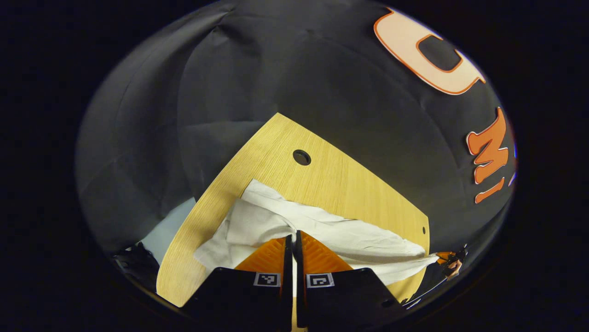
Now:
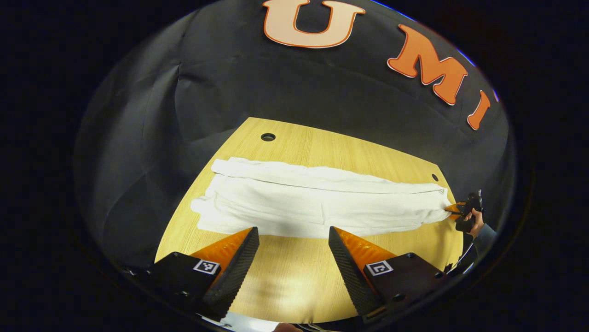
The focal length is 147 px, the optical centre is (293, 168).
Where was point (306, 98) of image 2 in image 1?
[365, 125]
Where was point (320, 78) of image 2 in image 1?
[396, 114]
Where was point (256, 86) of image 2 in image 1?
[316, 83]
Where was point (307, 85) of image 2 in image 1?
[377, 113]
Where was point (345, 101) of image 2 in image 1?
[399, 146]
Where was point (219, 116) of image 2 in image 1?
[240, 100]
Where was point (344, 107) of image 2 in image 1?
[394, 151]
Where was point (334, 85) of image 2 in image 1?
[403, 128]
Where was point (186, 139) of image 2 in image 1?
[181, 121]
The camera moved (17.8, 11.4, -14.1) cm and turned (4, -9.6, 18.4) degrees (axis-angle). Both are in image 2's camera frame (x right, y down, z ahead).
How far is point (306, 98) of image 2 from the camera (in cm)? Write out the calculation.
Match in image 1: (365, 125)
Lens distortion: too large to triangulate
Depth ≈ 50.8 cm
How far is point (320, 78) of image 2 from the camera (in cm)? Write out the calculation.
Match in image 1: (396, 114)
Lens distortion: too large to triangulate
Depth ≈ 42.3 cm
